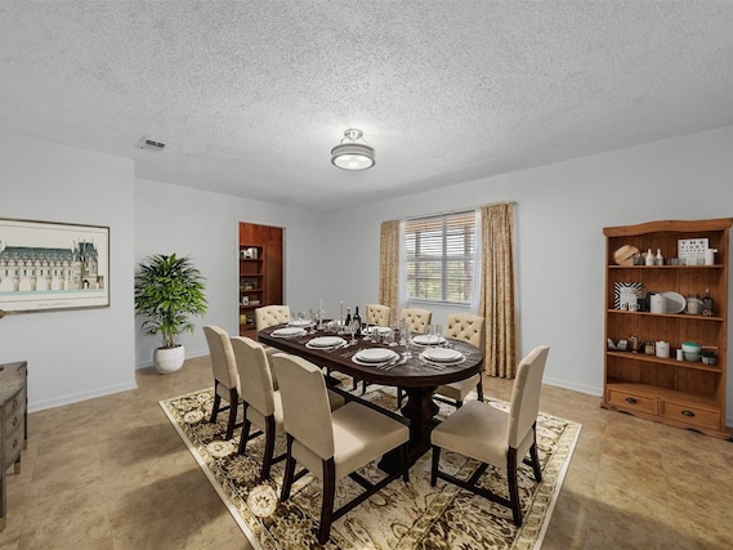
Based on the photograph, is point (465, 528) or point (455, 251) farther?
point (455, 251)

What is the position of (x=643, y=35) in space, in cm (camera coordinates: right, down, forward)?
(153, -133, 176)

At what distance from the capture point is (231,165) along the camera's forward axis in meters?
3.90

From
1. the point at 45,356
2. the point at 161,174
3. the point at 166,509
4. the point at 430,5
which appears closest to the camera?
the point at 430,5

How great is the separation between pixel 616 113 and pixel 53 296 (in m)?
5.50

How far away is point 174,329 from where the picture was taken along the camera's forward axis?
4.31 meters

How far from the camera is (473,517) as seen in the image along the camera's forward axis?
1809 mm

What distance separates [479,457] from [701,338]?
9.23ft

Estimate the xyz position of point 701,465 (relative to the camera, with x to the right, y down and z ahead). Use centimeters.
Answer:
(241, 137, 228)

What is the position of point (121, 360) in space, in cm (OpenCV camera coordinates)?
(-284, 99, 362)

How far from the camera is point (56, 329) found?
3.20 m

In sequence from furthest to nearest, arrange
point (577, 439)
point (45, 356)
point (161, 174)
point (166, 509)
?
point (161, 174) > point (45, 356) > point (577, 439) > point (166, 509)

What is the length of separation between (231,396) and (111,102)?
98.2 inches

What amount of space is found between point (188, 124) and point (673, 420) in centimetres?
510

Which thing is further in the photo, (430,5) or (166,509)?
(166,509)

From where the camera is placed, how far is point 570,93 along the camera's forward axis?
231 cm

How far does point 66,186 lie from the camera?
3.22m

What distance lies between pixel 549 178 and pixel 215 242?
505 cm

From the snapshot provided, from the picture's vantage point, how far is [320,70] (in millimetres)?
2020

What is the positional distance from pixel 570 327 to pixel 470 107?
282 cm

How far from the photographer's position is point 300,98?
92.5 inches

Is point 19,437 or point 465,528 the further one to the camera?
point 19,437

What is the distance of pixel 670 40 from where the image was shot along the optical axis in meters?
1.79
